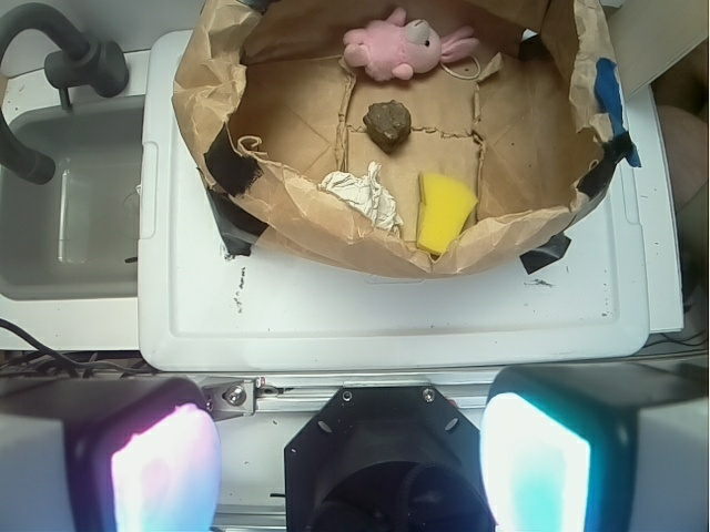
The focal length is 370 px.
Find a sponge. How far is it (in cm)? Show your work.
Pixel: (444, 211)
Edges: (418, 214), (469, 216)
Apparent size = √((469 - 418)² + (216 - 214)²) = 51 px
True size ≈ 3.5 cm
Depth = focal length · true size / apparent size = 370 · 3.5 / 51 = 25.4 cm
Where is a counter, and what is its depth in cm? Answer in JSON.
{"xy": [334, 320], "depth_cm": 28.6}
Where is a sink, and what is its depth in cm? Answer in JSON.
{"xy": [67, 211], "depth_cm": 37.5}
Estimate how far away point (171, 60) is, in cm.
31.2
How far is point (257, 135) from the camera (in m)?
0.296
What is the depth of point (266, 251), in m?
0.293
